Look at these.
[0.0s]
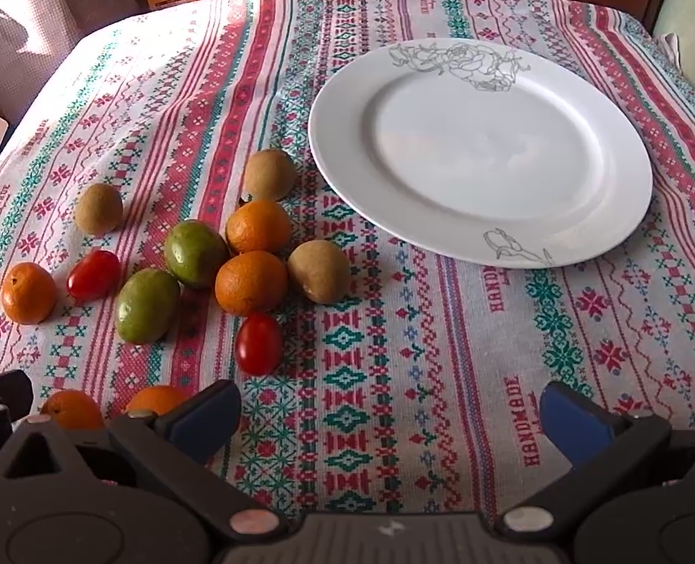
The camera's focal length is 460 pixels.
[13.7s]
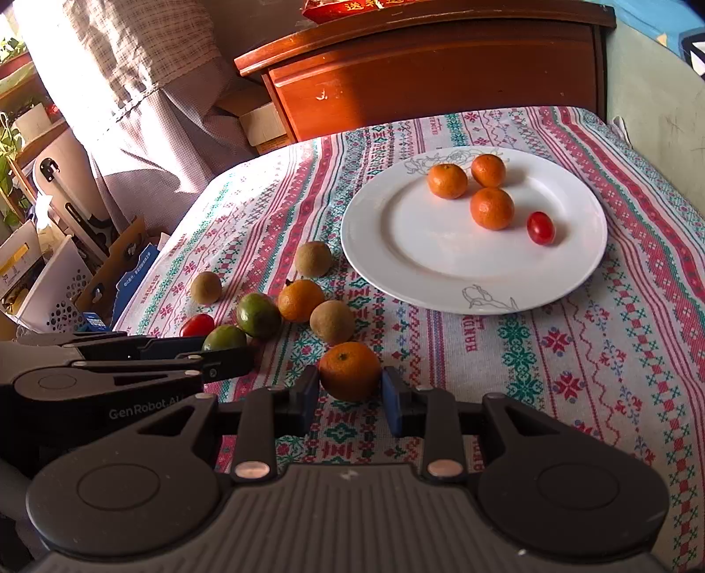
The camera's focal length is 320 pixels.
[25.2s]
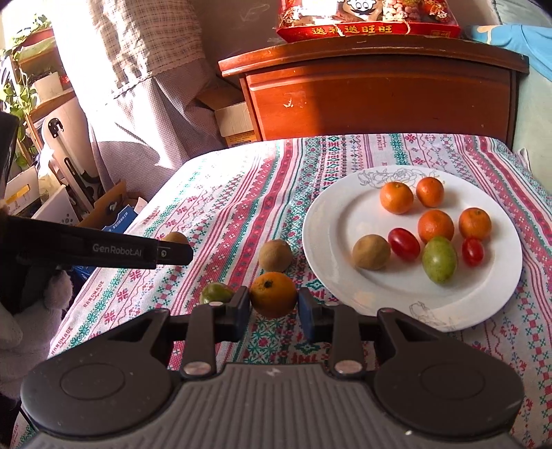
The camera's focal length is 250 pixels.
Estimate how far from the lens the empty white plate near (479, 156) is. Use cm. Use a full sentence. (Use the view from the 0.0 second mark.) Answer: The camera's distance to the empty white plate near (479, 156) comes out to 25.1 centimetres.
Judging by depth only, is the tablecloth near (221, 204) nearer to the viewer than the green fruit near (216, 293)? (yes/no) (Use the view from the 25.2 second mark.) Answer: No.
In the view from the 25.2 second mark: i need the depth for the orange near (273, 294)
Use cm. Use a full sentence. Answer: The range from the camera to the orange near (273, 294) is 13.9 centimetres.
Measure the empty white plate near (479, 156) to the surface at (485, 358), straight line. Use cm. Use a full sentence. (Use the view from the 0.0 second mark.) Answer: The empty white plate near (479, 156) and the surface at (485, 358) are 12.2 centimetres apart.
